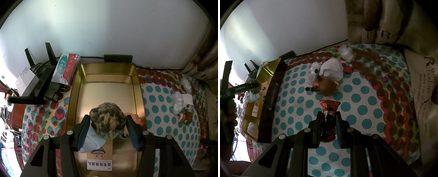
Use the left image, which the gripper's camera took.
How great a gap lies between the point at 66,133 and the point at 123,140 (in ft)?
0.47

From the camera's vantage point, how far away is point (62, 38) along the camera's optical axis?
0.632ft

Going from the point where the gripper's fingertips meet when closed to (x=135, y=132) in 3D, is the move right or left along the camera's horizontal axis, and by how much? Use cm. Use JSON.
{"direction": "right", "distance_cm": 2.9}

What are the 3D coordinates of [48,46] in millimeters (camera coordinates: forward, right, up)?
(166, -169, 136)

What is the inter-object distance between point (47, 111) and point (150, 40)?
382mm

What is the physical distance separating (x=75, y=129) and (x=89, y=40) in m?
0.24

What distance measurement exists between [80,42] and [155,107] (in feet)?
0.99

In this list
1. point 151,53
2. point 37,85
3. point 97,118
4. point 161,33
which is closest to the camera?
point 97,118

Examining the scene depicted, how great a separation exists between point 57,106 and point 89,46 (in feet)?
0.69

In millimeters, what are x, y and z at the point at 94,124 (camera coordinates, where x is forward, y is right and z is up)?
(105, -18, -40)

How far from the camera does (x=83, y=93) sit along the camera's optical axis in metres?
0.22

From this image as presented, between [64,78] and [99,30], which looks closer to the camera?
[99,30]

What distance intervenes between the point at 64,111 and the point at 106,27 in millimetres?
259

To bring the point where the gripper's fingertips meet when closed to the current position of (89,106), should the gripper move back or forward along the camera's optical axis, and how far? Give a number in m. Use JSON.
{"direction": "forward", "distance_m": 0.075}

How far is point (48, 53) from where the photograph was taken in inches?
7.41

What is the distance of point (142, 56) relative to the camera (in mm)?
260

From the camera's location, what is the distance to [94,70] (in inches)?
9.06

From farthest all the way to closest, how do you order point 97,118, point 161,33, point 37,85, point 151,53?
1. point 151,53
2. point 37,85
3. point 161,33
4. point 97,118

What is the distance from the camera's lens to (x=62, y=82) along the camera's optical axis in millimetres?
220

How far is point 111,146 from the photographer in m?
0.14

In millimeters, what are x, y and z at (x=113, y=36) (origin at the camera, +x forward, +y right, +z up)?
(202, 18, 170)

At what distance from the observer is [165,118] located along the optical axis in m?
0.20

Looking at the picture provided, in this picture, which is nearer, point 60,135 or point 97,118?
point 97,118

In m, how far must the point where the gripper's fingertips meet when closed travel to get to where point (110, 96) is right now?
0.09

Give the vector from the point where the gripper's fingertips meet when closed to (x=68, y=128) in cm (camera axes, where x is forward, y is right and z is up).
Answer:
(1.1, -7.8, -3.3)

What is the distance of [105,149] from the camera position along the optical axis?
0.14 meters

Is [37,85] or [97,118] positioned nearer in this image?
[97,118]
